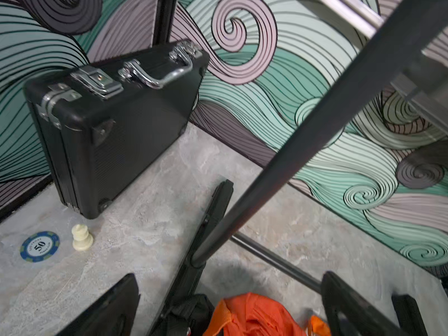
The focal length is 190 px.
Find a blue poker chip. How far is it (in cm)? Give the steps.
Pixel: (39, 246)
Endpoints: (35, 233), (44, 259)
Size in pixels = sqrt((44 - 35)^2 + (259 - 233)^2) = 28 px
Physical size: about 4.0 cm
Distance from the camera = focal length * physical size / size in pixels = 190 * 4.0 / 28 = 27.1 cm
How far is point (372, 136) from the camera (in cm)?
49.5
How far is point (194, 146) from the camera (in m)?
0.524
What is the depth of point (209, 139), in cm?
56.7
